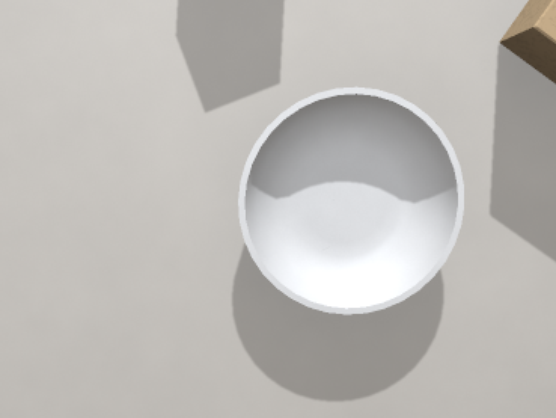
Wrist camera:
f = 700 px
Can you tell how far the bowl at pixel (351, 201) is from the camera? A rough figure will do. about 13 inches
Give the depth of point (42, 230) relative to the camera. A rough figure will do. about 13 inches
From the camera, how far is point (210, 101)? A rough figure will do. about 13 inches
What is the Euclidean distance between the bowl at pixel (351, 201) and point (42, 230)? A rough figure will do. about 6 inches
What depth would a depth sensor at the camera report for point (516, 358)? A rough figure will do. about 14 inches
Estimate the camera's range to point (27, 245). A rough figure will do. about 13 inches
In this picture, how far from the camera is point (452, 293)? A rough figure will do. about 14 inches
